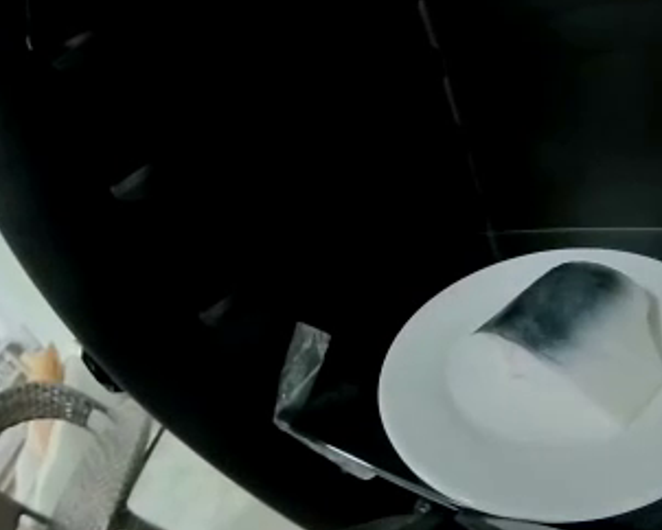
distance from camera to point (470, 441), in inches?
Around 4.1 inches.

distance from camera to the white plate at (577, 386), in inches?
Around 3.5 inches.

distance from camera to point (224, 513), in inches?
Around 28.9 inches.

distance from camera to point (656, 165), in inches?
Around 6.5 inches.

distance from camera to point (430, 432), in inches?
Around 4.4 inches.

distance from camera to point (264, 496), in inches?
Around 6.9 inches.

